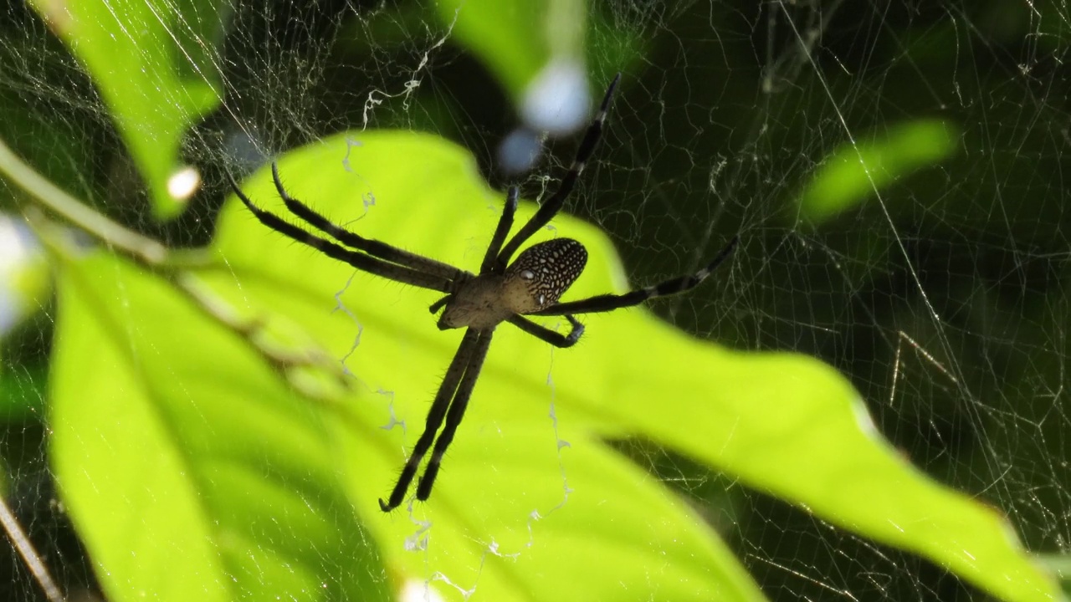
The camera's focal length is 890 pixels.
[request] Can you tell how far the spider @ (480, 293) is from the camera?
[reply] 0.097 meters
